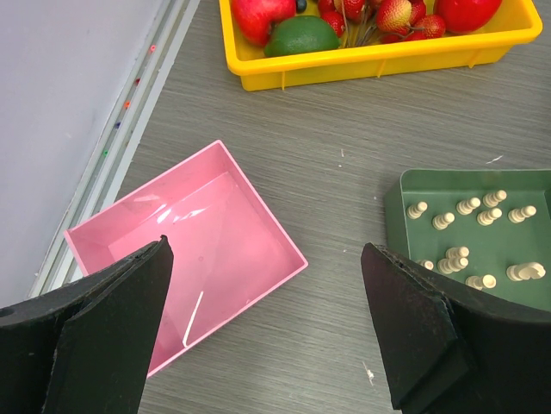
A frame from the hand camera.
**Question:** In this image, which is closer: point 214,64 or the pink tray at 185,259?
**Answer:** the pink tray at 185,259

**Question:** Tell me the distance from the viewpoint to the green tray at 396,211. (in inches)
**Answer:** 14 in

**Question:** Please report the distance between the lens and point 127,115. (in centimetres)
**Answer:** 45 cm

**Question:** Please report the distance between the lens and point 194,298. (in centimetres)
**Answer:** 35 cm

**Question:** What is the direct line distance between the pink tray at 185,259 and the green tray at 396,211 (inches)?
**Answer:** 9 in

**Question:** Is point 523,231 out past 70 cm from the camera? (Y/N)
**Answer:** N

